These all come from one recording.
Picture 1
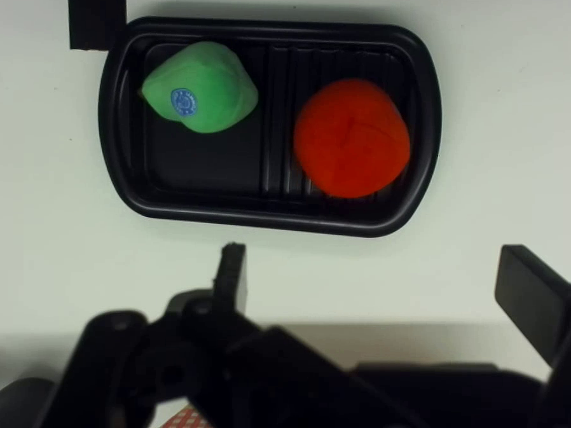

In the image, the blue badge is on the left.
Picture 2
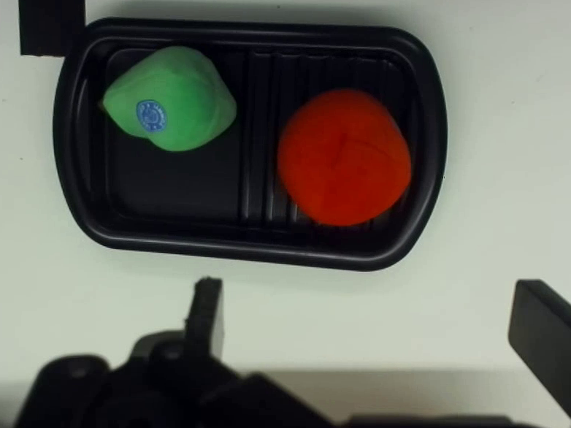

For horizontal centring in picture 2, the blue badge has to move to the right.
